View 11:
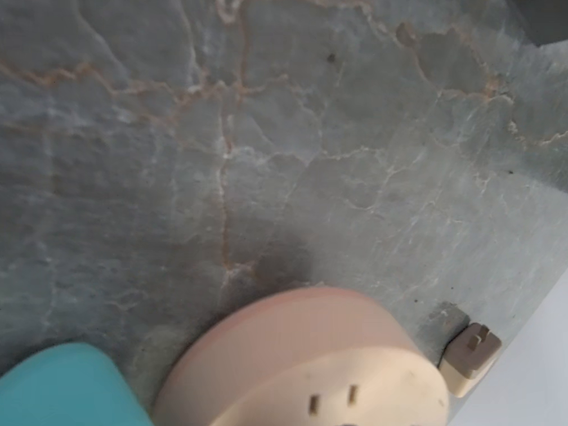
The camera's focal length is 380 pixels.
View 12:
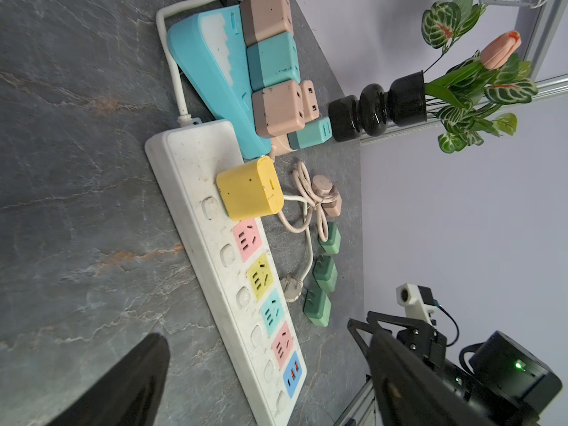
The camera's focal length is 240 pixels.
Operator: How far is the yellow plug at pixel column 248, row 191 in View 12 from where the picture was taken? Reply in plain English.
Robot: The distance from the camera to the yellow plug at pixel column 248, row 191 in View 12 is 18.3 centimeters.
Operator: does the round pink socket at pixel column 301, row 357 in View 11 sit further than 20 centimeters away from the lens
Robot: No.
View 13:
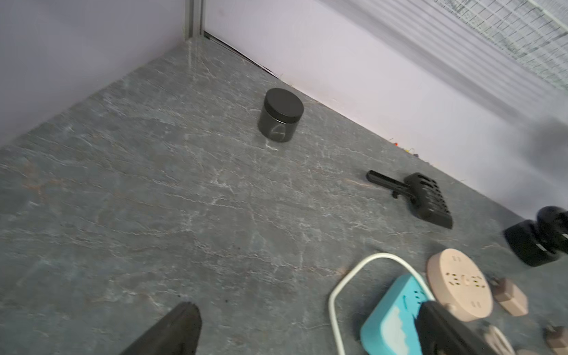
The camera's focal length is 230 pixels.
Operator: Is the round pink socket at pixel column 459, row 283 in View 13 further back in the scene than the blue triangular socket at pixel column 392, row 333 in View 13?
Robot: Yes.
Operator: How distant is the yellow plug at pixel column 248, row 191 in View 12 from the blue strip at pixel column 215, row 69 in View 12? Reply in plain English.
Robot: The segment joining the blue strip at pixel column 215, row 69 in View 12 and the yellow plug at pixel column 248, row 191 in View 12 has a length of 9.6 centimeters.
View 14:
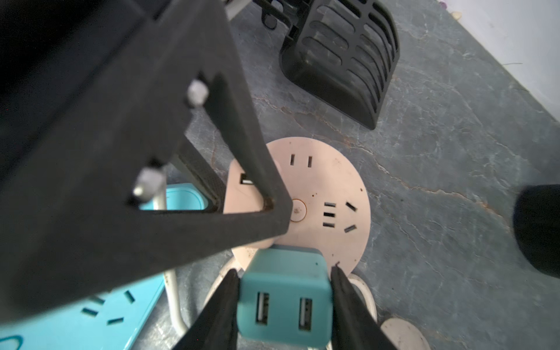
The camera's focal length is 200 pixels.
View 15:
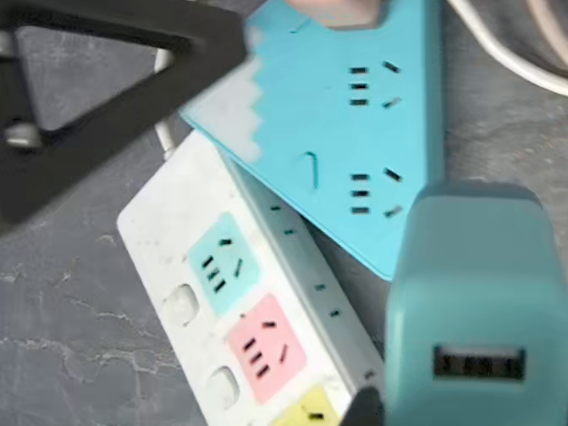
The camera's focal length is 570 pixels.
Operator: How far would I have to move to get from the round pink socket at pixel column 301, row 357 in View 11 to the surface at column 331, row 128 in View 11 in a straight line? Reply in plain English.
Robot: From the round pink socket at pixel column 301, row 357 in View 11 to the surface at column 331, row 128 in View 11 it is 6.0 centimeters.
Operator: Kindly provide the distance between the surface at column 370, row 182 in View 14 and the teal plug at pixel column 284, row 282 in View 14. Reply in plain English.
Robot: From the surface at column 370, row 182 in View 14 to the teal plug at pixel column 284, row 282 in View 14 it is 14.2 centimeters.
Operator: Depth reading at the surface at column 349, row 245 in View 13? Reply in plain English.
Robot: The camera sees the surface at column 349, row 245 in View 13 at a depth of 34.2 centimeters.
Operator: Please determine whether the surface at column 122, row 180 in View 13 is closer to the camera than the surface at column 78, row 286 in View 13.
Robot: No.
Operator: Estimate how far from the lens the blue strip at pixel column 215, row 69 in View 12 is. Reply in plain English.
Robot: Along the camera's viewing axis, the blue strip at pixel column 215, row 69 in View 12 is 18.6 centimeters out.
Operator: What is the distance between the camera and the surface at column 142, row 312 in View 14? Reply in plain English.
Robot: The surface at column 142, row 312 in View 14 has a depth from the camera of 11.7 centimeters.
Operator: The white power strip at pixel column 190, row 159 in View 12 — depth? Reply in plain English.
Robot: The photo places the white power strip at pixel column 190, row 159 in View 12 at a depth of 17.4 centimeters.
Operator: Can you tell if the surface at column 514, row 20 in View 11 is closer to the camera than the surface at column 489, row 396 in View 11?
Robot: Yes.
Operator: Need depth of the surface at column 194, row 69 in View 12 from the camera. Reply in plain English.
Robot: Measured from the camera, the surface at column 194, row 69 in View 12 is 18.5 centimeters away.
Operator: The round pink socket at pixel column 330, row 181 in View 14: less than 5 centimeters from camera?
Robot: No.
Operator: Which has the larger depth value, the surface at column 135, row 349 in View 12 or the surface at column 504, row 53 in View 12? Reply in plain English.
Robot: When the surface at column 135, row 349 in View 12 and the surface at column 504, row 53 in View 12 are compared by camera distance, the farther is the surface at column 504, row 53 in View 12.
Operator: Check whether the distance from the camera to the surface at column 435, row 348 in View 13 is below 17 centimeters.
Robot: Yes.
